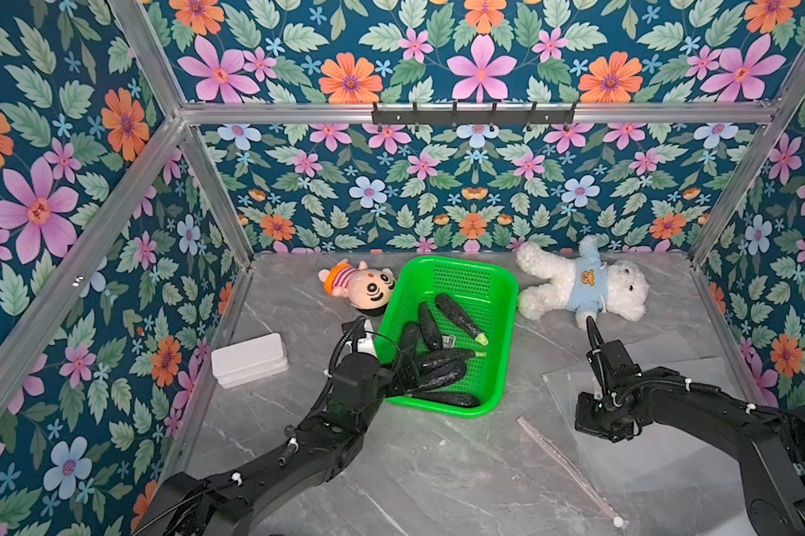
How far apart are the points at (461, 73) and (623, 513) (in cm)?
85.9
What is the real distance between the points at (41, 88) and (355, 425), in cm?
64.4
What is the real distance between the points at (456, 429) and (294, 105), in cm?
71.7
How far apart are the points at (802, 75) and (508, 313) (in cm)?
70.1
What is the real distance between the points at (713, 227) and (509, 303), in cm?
57.3
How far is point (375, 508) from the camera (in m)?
0.842
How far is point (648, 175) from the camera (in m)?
1.091
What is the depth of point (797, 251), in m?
0.924
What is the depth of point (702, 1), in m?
0.806
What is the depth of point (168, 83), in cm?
89.6
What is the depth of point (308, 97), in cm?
93.6
